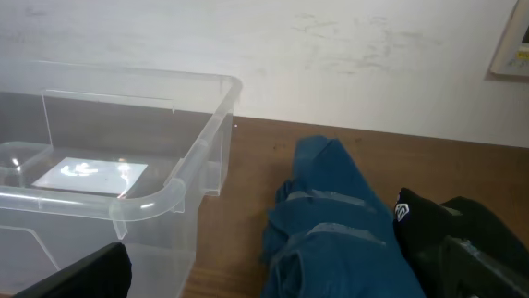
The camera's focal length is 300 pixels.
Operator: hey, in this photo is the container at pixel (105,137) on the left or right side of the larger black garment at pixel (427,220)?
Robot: left
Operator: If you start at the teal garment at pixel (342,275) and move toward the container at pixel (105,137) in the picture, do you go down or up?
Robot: up
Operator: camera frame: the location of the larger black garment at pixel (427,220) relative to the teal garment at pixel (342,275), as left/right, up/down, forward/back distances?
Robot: 113 millimeters to the right, 11 millimeters up, 106 millimeters forward
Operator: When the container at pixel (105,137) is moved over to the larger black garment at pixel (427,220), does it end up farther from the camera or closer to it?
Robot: closer
